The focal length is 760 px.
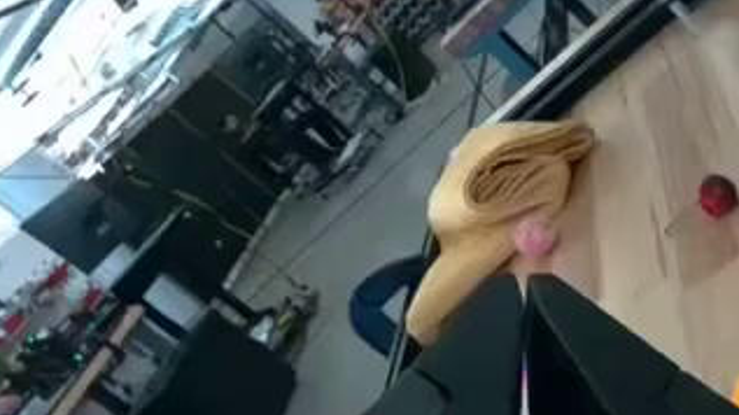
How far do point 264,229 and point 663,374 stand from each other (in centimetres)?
500.3

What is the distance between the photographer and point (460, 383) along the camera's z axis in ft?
0.230

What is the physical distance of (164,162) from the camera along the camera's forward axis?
16.351 feet

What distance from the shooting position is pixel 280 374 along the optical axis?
381.1 cm

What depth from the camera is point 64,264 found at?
4.251 metres

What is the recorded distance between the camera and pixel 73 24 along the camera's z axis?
5.125m

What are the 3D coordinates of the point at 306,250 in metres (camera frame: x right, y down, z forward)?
(-0.396, 0.282, 5.108)

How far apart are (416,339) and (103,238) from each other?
408.3 cm

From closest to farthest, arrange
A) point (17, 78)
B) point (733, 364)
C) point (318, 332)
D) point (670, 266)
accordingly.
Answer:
point (733, 364)
point (670, 266)
point (318, 332)
point (17, 78)

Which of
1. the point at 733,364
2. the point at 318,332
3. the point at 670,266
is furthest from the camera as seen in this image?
the point at 318,332

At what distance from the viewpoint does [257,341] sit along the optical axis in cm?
392.1

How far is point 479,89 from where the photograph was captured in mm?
4582

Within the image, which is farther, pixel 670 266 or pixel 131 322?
pixel 131 322

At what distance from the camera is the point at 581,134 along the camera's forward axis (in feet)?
2.060

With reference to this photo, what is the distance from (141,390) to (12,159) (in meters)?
1.862

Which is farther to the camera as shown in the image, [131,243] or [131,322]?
[131,243]

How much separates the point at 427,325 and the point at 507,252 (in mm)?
87

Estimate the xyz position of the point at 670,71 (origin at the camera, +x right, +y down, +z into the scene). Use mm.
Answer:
(250, -113, 599)

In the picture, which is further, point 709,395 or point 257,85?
point 257,85

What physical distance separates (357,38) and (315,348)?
228.5cm

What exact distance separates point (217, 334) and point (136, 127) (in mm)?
1898

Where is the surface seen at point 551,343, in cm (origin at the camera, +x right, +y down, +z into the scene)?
(2.0, 1.5, 8.3)

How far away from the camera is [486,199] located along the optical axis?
1.978 feet
